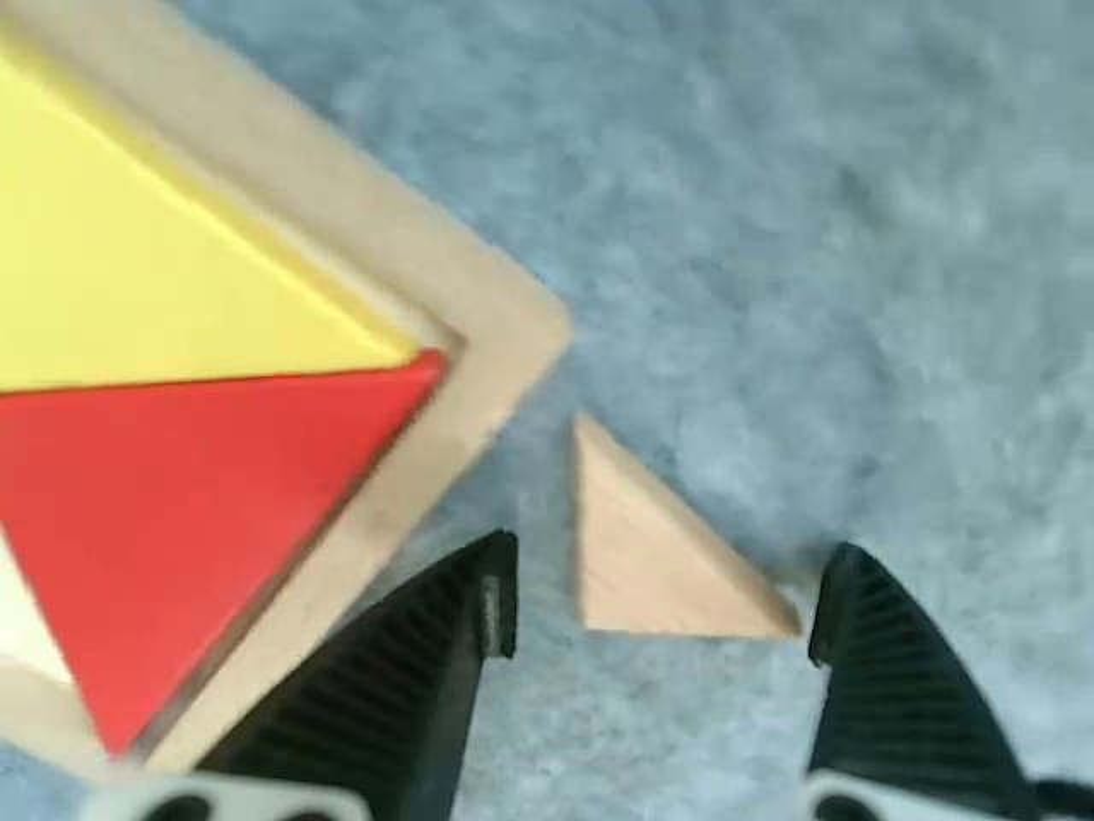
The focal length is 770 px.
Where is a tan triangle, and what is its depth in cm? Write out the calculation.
Position in the image: (658, 572)
Edges: (593, 628), (697, 515)
Span in the image = sqrt((697 - 593)**2 + (628 - 515)**2) = 154 px
Actual span ~ 2.4 cm
Distance = focal length * actual span / span in the image = 770 * 2.4 / 154 = 12.0 cm
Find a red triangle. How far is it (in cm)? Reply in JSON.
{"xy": [158, 500], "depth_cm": 11.2}
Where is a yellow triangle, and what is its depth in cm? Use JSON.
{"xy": [139, 277], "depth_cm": 9.8}
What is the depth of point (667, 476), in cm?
11.4
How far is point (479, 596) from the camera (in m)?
0.108
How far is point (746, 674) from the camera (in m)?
0.129
